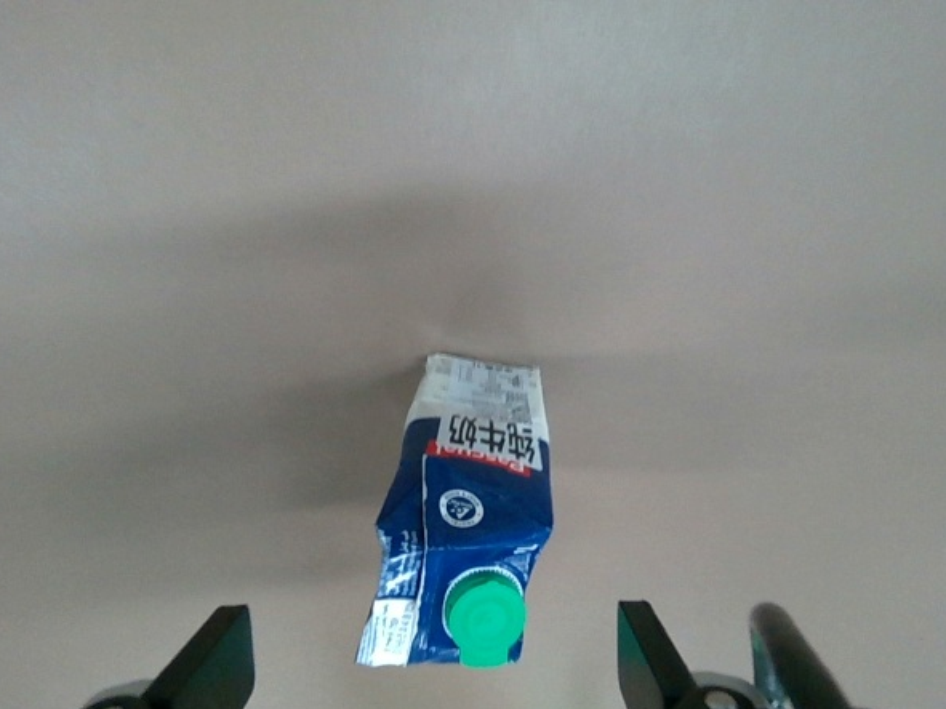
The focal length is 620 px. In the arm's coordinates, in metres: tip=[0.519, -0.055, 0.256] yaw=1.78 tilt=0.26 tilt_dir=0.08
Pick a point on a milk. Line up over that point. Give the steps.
Milk: at (464, 512)
Going straight down, the gripper lands at: (467, 332)
Error right in the image ≈ 0.005 m
Error up in the image ≈ -0.018 m
Image right, in the arm's axes = (cos(yaw), sin(yaw)) = (cos(1.78), sin(1.78)) = (-0.208, 0.978)
Image up, in the arm's axes = (-sin(yaw), cos(yaw)) = (-0.978, -0.208)
Move = error right × image right + error up × image up = 0.005 × (-0.208, 0.978) + (-0.018) × (-0.978, -0.208) = (0.017, 0.009) m
Target = tip + move = (0.519, -0.055) + (0.017, 0.009) = (0.536, -0.046) m
Distance to move = √(0.017² + 0.009²) = 0.019 m
Lined up already (within 0.02 m)? 0.019 < 0.02, so yes
